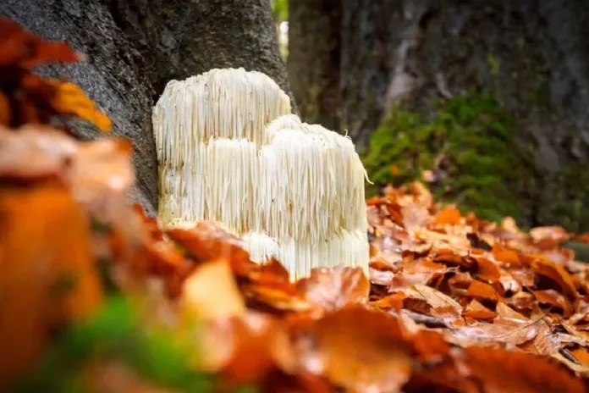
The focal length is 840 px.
(1) Estimate the physical length of the lion's mane mushroom at (259, 172) from the picture.
Solution: 10.3 in
(2) Checking: how far is the brown leaf at (498, 332) from my camera right now?
Solution: 32.5 in
